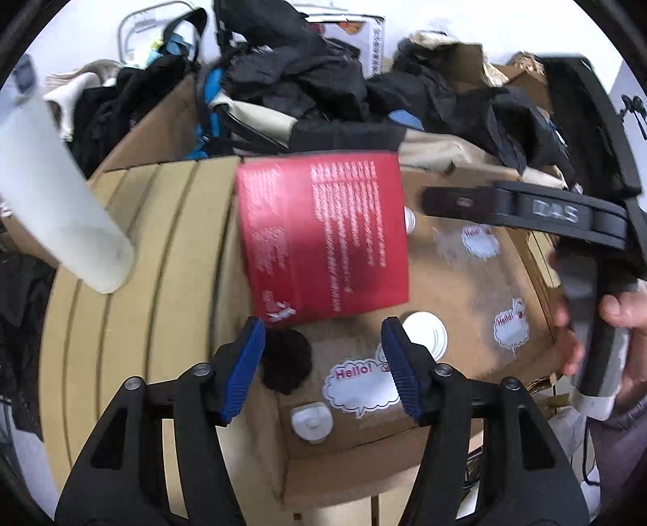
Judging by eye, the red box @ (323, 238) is 0.152 m from the camera.
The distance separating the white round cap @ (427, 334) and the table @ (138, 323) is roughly 0.236 m.
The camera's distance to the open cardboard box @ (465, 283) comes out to 0.214 m.
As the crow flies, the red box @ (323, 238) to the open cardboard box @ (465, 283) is 0.157 m.
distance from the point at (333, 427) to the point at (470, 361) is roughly 0.129 m
